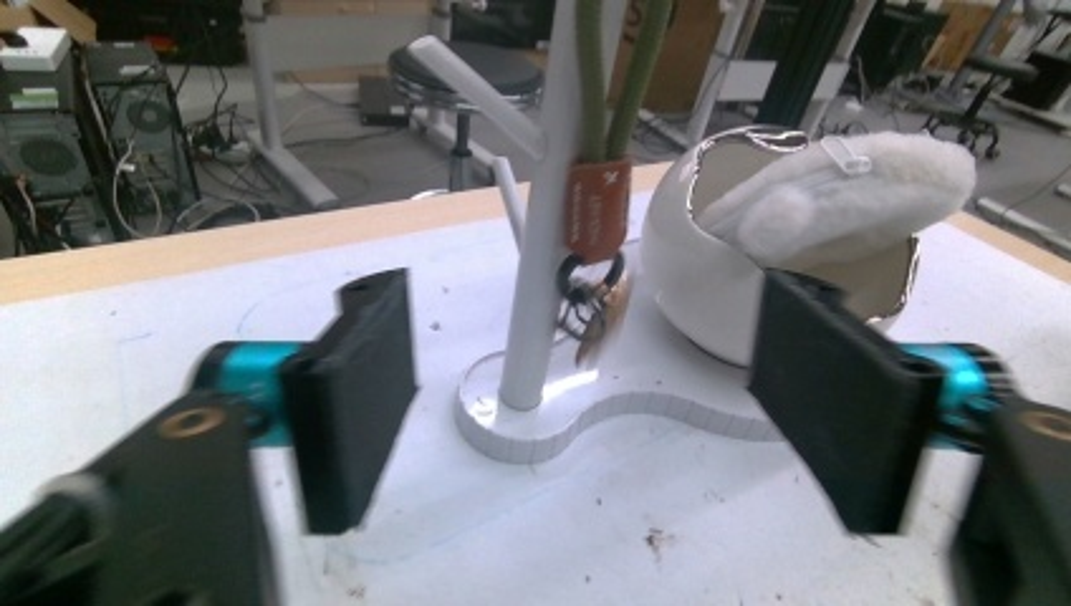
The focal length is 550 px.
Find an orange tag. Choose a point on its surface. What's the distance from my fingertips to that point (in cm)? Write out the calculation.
Where the fingertips would meet: at (585, 334), depth ~ 11.2 cm
Orange tag: at (599, 208), depth ~ 18.5 cm
Ahead = object depth - fingertip depth = 18.5 - 11.2 = 7.3 cm
Right of the fingertips ~ 1.2 cm
Down from the fingertips ~ -3.8 cm
Total distance = sqrt(ahead**2 + right**2 + down**2) = sqrt(7.3**2 + 1.2**2 + (-3.8)**2) = 8.3 cm
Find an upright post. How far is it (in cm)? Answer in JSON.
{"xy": [549, 253], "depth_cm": 20.3}
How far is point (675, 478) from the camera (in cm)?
24.8
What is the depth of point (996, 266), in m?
0.476
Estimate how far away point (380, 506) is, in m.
0.215
